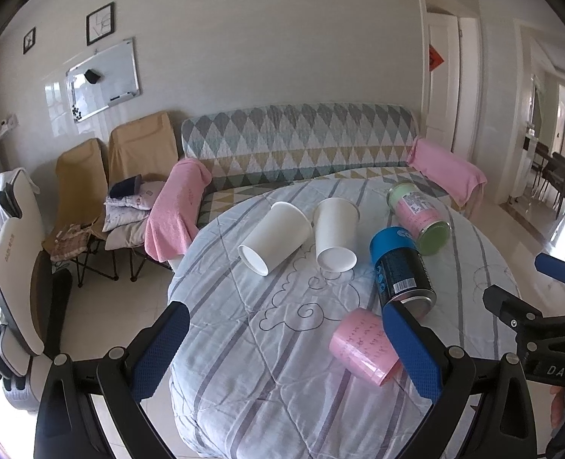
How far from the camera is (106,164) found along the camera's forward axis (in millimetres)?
1248

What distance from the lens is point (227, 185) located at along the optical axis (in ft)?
4.367

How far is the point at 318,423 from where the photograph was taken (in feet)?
0.502

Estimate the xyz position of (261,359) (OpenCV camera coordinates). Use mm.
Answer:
(-21, 134, 213)

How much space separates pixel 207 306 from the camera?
0.889ft

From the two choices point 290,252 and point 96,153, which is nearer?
point 290,252

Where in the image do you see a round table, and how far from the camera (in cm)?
(274, 383), 19.0 cm

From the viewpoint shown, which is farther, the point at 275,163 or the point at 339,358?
the point at 275,163

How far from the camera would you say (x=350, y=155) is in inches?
54.58

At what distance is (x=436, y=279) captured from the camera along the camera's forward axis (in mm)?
274

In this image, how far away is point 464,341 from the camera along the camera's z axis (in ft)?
0.619

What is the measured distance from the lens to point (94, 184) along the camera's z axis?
3.961 feet

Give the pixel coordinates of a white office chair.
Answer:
(13, 259)

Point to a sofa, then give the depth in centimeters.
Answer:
(297,145), 131.9 centimeters

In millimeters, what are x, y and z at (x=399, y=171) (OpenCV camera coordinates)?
(777, -392, 1386)

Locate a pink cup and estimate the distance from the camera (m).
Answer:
[363,346], 0.170 m

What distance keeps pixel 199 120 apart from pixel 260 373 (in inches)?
54.88

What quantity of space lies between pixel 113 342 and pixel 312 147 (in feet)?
5.316

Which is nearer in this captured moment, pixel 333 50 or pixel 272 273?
pixel 272 273

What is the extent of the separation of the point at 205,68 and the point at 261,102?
1.419 ft

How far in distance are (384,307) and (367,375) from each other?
0.102 m
